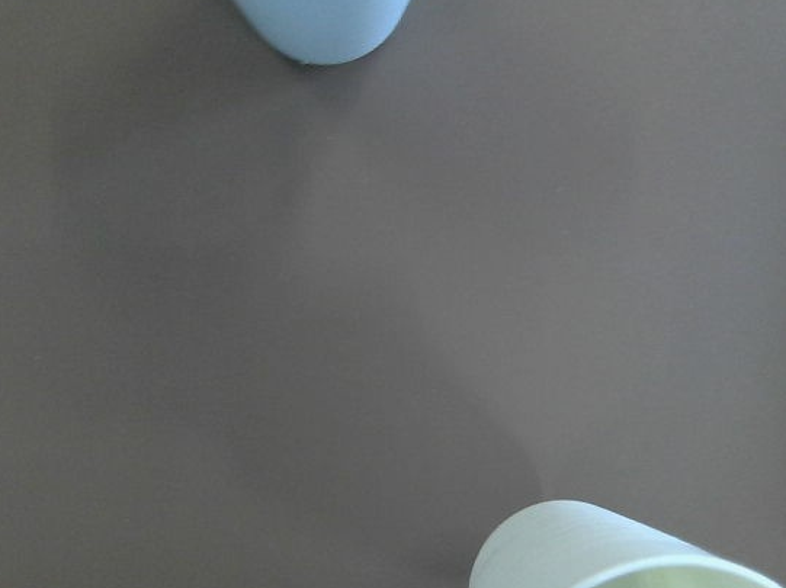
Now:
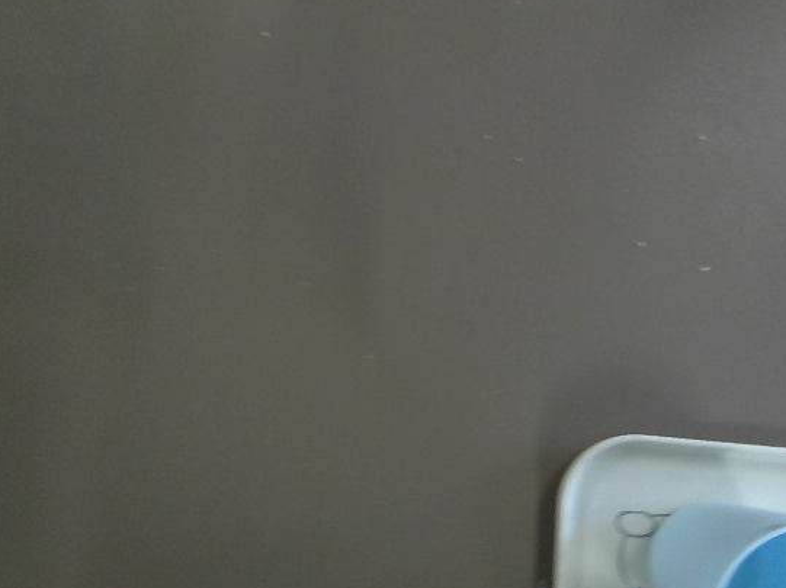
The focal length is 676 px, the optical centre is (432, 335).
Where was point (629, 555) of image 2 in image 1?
out of view
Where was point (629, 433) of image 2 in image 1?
out of view
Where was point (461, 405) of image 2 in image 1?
out of view
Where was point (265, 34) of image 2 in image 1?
out of view
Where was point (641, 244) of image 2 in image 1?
out of view
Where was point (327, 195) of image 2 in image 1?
out of view
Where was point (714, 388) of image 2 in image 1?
out of view
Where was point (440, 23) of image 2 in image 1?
out of view
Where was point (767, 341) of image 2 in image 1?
out of view
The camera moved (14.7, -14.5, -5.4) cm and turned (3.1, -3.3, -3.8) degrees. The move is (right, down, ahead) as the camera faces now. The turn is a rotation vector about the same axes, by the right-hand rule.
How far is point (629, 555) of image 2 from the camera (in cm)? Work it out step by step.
Match in image 1: out of view, so can't triangulate
Depth by eye ≈ 30.5 cm
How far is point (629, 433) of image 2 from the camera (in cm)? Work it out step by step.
Match in image 1: out of view, so can't triangulate
Depth by eye ≈ 30.9 cm
